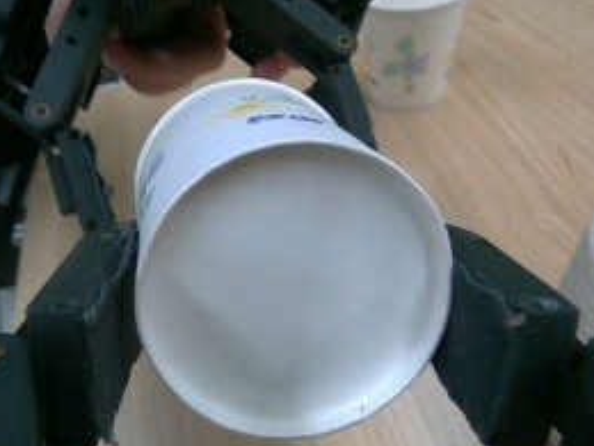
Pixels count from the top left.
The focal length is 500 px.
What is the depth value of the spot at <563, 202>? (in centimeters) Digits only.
29.6
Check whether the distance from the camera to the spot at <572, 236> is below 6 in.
no
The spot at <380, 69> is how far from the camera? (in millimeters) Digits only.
349
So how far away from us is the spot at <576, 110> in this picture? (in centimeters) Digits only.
34.7
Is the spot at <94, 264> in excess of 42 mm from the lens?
yes
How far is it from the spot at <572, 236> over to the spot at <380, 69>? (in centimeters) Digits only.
15.8
